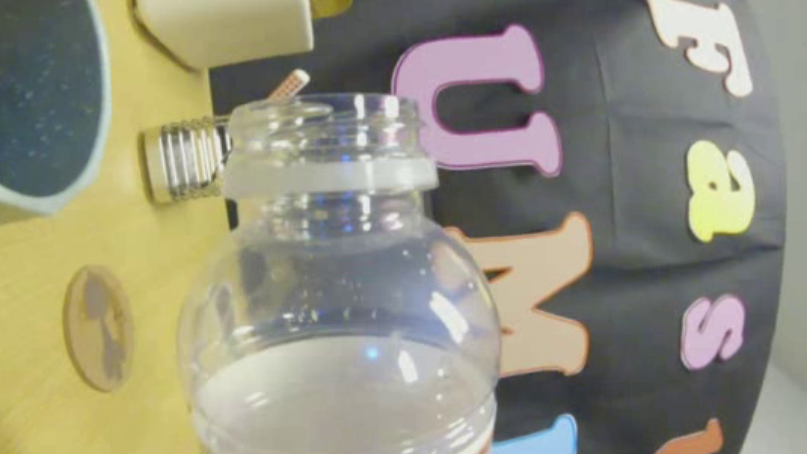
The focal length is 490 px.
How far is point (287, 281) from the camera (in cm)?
8.8
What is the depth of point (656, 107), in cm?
84.5
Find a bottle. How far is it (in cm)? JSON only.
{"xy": [335, 322], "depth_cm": 8.5}
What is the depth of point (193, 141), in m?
0.380
